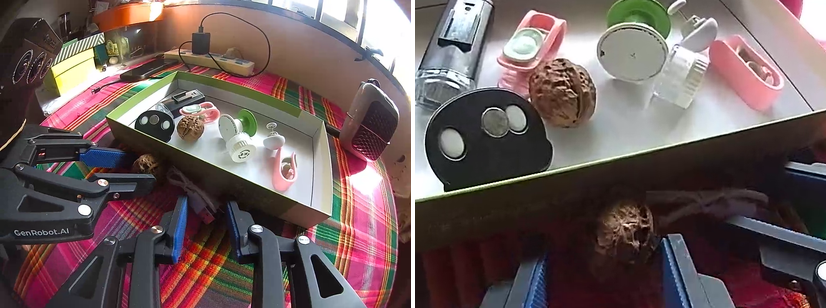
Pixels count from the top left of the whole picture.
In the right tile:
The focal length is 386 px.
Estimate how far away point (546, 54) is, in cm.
16.3
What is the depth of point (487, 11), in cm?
17.3
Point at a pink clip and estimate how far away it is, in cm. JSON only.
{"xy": [533, 48], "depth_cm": 15.7}
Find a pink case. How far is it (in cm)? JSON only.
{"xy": [745, 73], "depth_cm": 19.4}
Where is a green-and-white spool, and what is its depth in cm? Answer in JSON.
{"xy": [636, 36], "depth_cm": 16.6}
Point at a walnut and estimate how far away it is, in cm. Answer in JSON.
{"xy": [562, 92], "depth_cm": 14.5}
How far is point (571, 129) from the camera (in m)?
0.163
